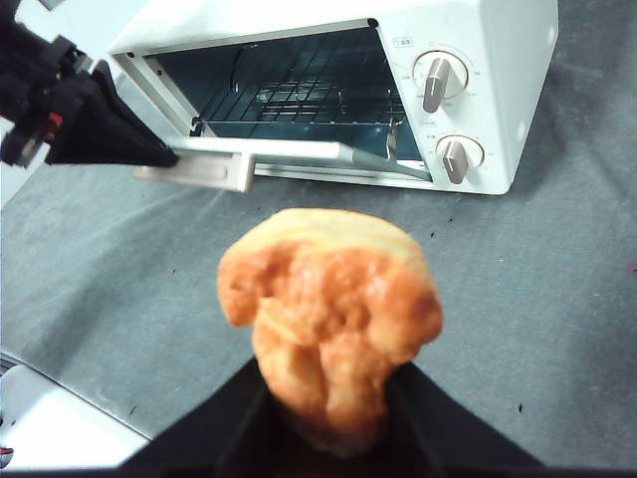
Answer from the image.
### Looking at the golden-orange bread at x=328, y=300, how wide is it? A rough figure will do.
My estimate is 4 centimetres.

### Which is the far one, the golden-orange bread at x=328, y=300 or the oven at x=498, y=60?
The oven is further.

